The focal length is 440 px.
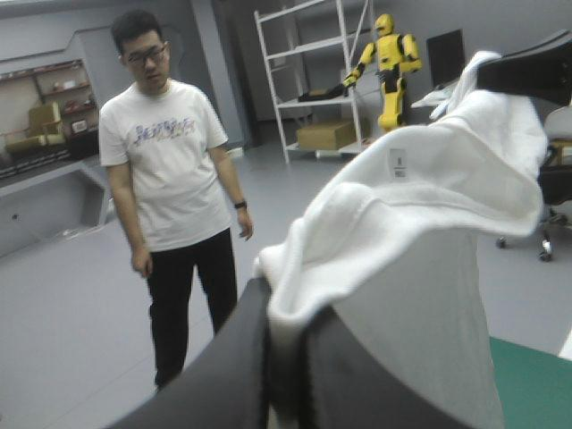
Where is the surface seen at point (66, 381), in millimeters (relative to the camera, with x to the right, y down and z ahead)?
(-1235, 1083, 2559)

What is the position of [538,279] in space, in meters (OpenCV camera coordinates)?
(1.494, 0.507, 2.606)

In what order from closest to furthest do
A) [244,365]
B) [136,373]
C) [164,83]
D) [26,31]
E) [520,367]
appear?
[244,365] < [520,367] < [164,83] < [136,373] < [26,31]

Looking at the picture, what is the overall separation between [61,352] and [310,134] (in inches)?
127.11

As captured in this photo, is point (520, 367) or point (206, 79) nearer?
point (520, 367)

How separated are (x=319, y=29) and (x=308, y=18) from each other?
177mm

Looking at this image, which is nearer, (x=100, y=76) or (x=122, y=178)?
(x=122, y=178)

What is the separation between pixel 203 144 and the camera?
177.6 centimetres

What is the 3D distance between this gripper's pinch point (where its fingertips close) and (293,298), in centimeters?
2.4

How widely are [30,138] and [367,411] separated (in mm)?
5196

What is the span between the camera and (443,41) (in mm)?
3594

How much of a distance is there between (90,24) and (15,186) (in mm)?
1967

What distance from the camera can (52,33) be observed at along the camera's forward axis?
4653 mm

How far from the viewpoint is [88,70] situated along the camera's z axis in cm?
484.6

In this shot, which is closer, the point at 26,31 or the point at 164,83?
the point at 164,83

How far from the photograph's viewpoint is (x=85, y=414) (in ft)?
7.458

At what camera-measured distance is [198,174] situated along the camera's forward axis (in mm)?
1753

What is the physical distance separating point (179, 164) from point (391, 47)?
9.458 ft

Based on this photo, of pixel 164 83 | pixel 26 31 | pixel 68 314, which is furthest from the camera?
pixel 26 31

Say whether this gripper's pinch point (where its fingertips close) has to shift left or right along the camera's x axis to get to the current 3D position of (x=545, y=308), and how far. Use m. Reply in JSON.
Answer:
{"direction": "right", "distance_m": 1.398}

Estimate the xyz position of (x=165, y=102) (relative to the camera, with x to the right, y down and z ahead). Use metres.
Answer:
(-0.432, -0.335, 1.645)

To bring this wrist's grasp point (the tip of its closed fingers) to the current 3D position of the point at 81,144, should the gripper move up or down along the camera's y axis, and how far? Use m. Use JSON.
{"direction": "up", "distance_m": 0.506}

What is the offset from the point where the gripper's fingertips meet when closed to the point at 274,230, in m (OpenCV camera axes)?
(-0.065, 0.291, 3.652)

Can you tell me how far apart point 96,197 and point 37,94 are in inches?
47.81

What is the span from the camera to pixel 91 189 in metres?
4.719

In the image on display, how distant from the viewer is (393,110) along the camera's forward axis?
13.139 feet

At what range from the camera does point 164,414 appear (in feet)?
0.200
